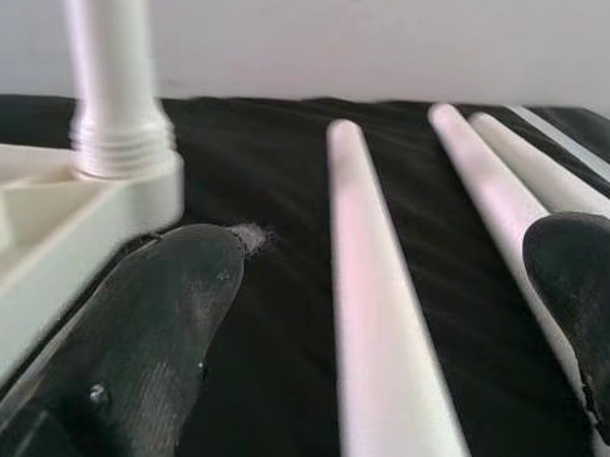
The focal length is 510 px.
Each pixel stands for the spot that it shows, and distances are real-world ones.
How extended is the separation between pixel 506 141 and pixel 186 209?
255 millimetres

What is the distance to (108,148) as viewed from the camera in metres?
0.276

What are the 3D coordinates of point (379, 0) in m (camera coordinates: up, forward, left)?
(0.250, 0.534, -0.082)

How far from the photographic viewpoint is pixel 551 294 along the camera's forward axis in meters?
0.088

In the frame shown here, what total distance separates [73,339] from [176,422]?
0.063 ft

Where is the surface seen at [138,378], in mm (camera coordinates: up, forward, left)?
(-18, 65, 20)

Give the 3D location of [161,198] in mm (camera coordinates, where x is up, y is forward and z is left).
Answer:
(17, 298, 82)

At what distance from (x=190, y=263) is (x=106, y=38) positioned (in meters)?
0.213

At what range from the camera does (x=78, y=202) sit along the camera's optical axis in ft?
0.902

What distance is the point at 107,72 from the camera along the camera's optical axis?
261 millimetres

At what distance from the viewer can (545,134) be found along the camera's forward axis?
493 mm

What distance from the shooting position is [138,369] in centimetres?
6.5

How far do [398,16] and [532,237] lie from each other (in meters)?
0.508

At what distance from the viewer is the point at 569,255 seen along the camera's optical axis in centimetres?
8.5

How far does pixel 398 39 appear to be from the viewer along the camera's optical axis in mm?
555

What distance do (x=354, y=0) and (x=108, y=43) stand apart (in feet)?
1.171

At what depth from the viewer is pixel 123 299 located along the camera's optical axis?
0.071m
